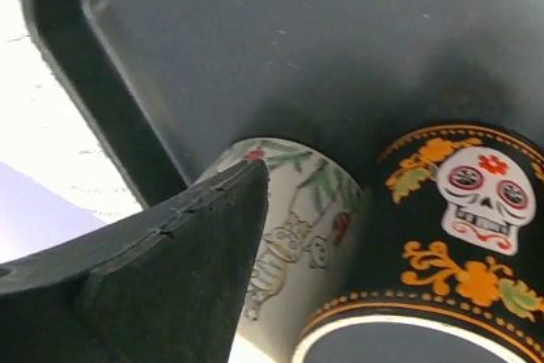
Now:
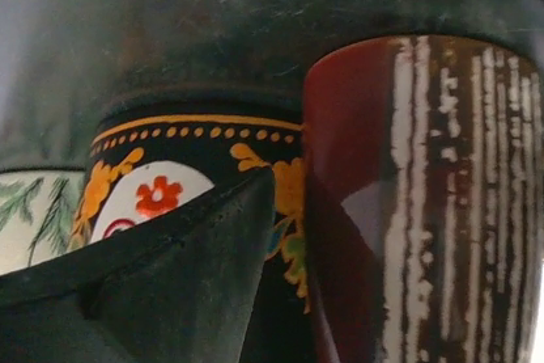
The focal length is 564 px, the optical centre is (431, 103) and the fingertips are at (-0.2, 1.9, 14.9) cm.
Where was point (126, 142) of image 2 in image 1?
[465, 133]
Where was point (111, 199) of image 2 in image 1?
[457, 156]
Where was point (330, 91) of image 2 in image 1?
out of view
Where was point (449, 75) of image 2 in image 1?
out of view
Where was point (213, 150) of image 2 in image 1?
[523, 158]
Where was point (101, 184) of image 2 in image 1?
[444, 147]
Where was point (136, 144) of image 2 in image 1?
[474, 136]
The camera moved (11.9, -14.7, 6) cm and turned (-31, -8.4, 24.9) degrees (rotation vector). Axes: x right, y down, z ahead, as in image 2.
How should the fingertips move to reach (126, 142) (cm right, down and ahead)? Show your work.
Same point in image 1: (465, 133)
Lens distortion: small
Corrected for the turn = (465, 133) rotated by (31, 8.4, -24.9) degrees = (496, -231)
Shift in y = -231 - 142 = -373 px
Pixels from centre = -231 - 103 = -334 px
Depth = (focal length · move down - pixels from centre · move ahead) / shift = (564 · (-14.7) - (-334) · 6) / (-373) = (-8290.8 - (-2004)) / (-373) = -6286.8 / (-373) = 16.9 cm
Right of the camera = (x - centre x) · depth / focal length = (126 - 431) · 16.9 / 564 = -9.1 cm
Down from the camera = (y - centre y) · depth / focal length = (142 - 103) · 16.9 / 564 = 1.2 cm
Offset = (right, down, depth) - fingertips = (-9.1, 1.2, 16.9) - (-0.2, 1.9, 14.9) = (-8.9, -0.7, 2.0) cm
Between the fingers? no
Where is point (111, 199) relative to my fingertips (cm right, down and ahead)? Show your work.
Same point in image 1: (457, 156)
Lens distortion: small
Corrected for the turn = (457, 156) rotated by (31, 8.4, -24.9) degrees = (498, -199)
Shift in y = -199 - 199 = -398 px
Pixels from centre = -199 - 103 = -302 px
Depth = (focal length · move down - pixels from centre · move ahead) / shift = (564 · (-14.7) - (-302) · 6) / (-398) = (-8290.8 - (-1812)) / (-398) = -6478.8 / (-398) = 16.3 cm
Right of the camera = (x - centre x) · depth / focal length = (111 - 431) · 16.3 / 564 = -9.2 cm
Down from the camera = (y - centre y) · depth / focal length = (199 - 103) · 16.3 / 564 = 2.8 cm
Offset = (right, down, depth) - fingertips = (-9.2, 2.8, 16.3) - (-0.2, 1.9, 14.9) = (-9.0, 0.9, 1.4) cm
Between the fingers? no
